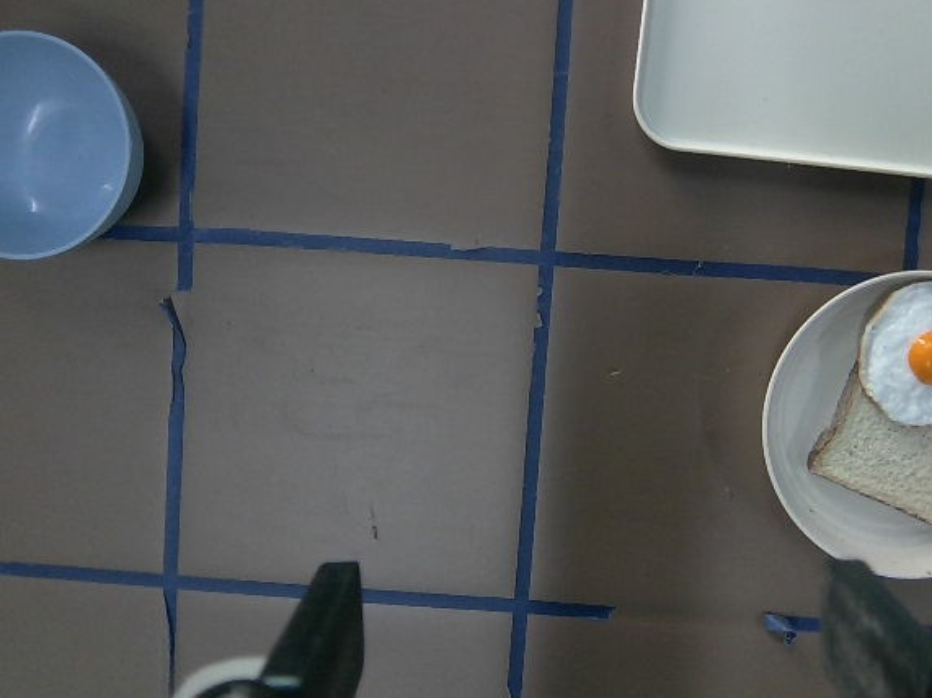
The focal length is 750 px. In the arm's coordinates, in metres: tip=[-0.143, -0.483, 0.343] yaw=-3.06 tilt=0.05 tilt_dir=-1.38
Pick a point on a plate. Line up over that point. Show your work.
Plate: at (851, 525)
Where the gripper would land: (549, 367)
Error right in the picture ≈ 0.200 m
Error up in the picture ≈ -0.107 m
Picture right, in the arm's axes = (cos(yaw), sin(yaw)) = (cos(-3.06), sin(-3.06)) = (-0.997, -0.082)
Picture up, in the arm's axes = (-sin(yaw), cos(yaw)) = (0.082, -0.997)
Move = error right × picture right + error up × picture up = 0.200 × (-0.997, -0.082) + (-0.107) × (0.082, -0.997) = (-0.208, 0.090) m
New position = tip + move = (-0.143, -0.483) + (-0.208, 0.090) = (-0.351, -0.393) m
Length of the move = √((-0.208)² + 0.090²) = 0.227 m
Lined up before moving (within 0.02 m)? 0.227 ≥ 0.02, so no
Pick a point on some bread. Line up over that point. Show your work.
Bread: at (926, 470)
Where the gripper would land: (549, 367)
Error right in the picture ≈ 0.244 m
Error up in the picture ≈ -0.067 m
Picture right, in the arm's axes = (cos(yaw), sin(yaw)) = (cos(-3.06), sin(-3.06)) = (-0.997, -0.082)
Picture up, in the arm's axes = (-sin(yaw), cos(yaw)) = (0.082, -0.997)
Move = error right × picture right + error up × picture up = 0.244 × (-0.997, -0.082) + (-0.067) × (0.082, -0.997) = (-0.249, 0.047) m
New position = tip + move = (-0.143, -0.483) + (-0.249, 0.047) = (-0.392, -0.436) m
Length of the move = √((-0.249)² + 0.047²) = 0.253 m
Lined up before moving (within 0.02 m)? 0.253 ≥ 0.02, so no
